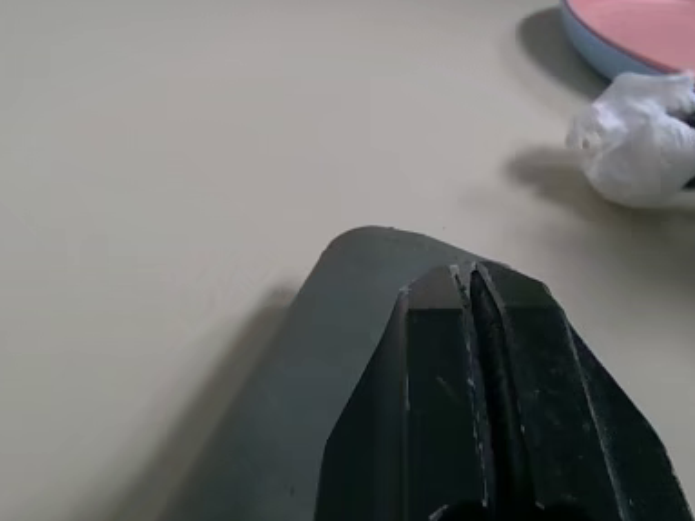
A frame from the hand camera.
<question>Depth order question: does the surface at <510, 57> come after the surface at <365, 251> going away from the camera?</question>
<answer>Yep</answer>
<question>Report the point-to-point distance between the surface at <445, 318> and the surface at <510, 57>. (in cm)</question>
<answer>34</answer>
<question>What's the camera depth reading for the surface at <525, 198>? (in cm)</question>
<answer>27</answer>
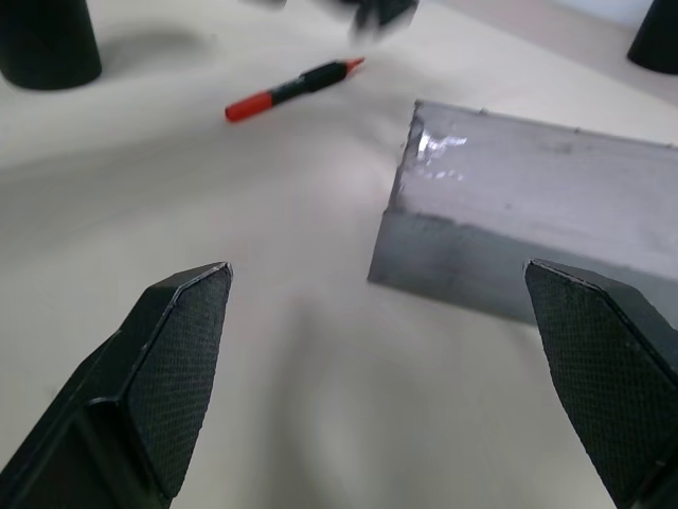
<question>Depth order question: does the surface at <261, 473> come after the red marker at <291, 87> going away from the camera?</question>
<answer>Nope</answer>
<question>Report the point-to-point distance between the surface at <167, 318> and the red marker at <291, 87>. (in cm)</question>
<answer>25</answer>
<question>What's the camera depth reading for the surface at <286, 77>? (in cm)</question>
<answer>31</answer>
